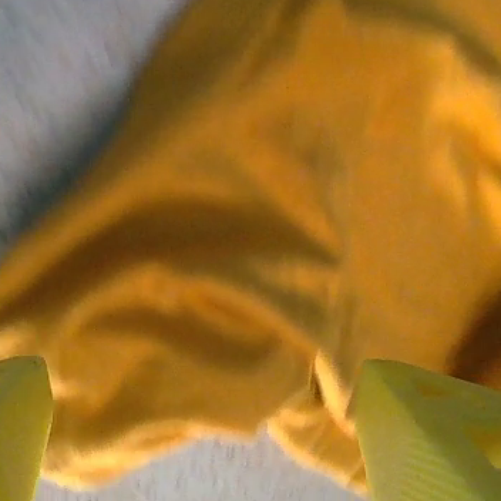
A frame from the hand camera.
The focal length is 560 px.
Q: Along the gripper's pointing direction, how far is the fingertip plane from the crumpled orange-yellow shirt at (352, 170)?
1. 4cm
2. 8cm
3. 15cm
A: 3. 15cm
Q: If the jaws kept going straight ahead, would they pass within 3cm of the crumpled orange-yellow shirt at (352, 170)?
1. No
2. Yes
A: 1. No
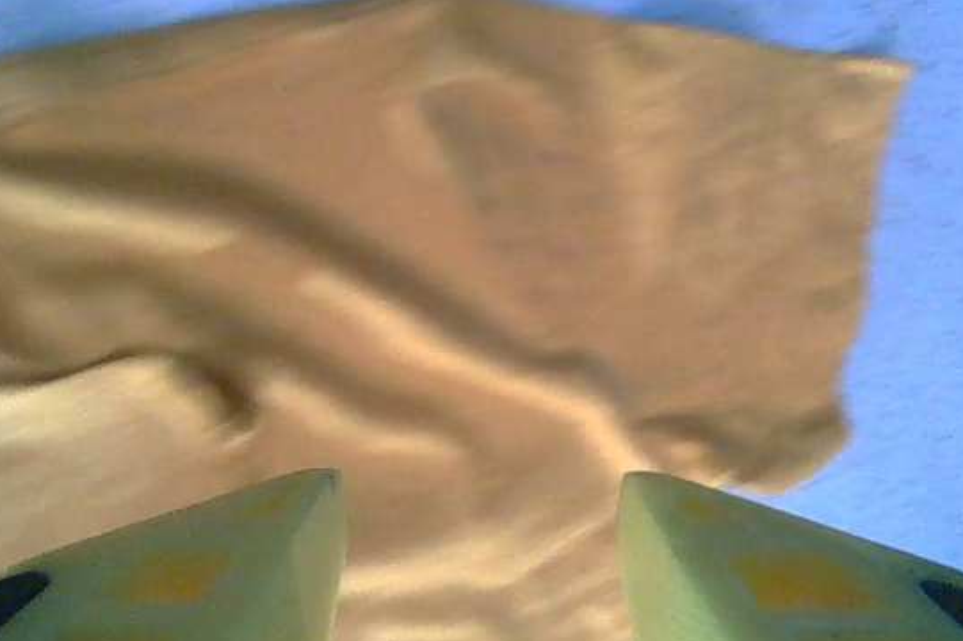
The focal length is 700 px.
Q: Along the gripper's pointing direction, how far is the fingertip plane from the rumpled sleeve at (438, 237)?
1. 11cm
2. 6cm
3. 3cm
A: 1. 11cm
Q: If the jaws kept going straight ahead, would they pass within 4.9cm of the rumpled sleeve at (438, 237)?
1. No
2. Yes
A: 2. Yes
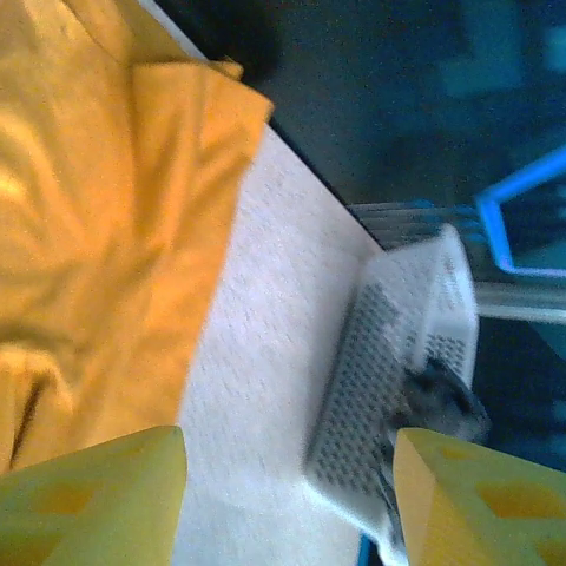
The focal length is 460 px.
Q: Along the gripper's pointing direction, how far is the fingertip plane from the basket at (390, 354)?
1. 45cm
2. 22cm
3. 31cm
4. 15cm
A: 3. 31cm
